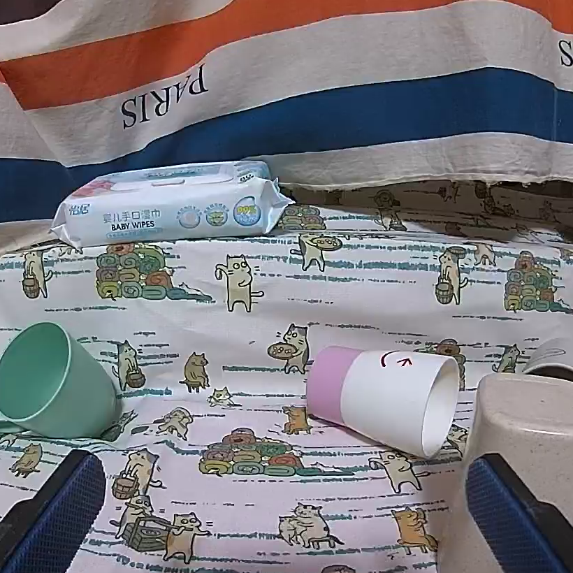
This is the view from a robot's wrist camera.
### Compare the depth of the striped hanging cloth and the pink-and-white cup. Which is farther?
Looks like the striped hanging cloth.

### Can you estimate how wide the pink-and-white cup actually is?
It measures about 7.0 centimetres.

